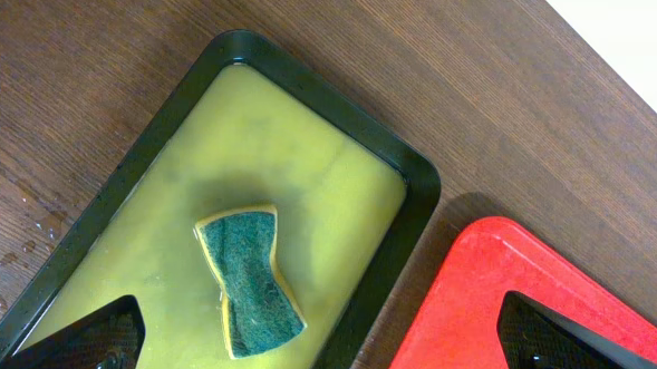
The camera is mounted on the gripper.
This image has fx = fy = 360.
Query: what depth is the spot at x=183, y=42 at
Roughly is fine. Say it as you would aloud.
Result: ten inches
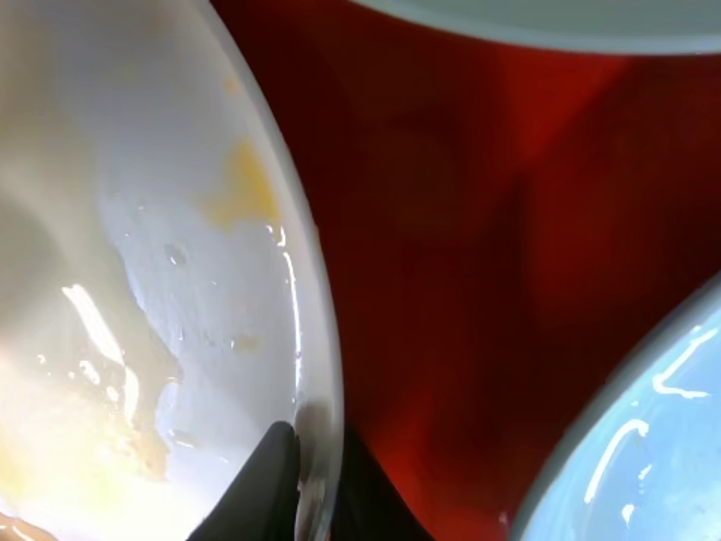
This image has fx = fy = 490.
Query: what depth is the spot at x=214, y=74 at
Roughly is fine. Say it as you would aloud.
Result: three inches
